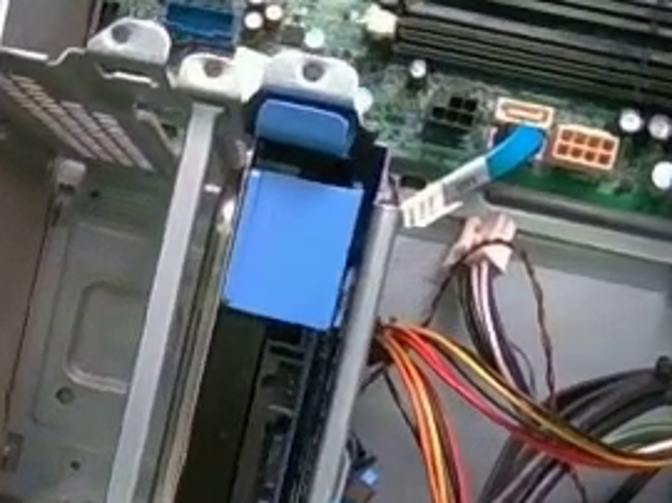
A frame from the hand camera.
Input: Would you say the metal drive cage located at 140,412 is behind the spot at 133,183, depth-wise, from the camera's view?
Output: No.
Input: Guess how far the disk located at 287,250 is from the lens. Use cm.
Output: 18.5 centimetres.
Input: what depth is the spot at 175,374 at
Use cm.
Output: 19.1 centimetres.
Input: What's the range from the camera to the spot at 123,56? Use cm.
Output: 18.5 centimetres.
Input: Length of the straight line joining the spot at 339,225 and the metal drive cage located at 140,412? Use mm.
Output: 52 millimetres.
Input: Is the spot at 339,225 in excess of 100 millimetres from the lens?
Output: Yes.
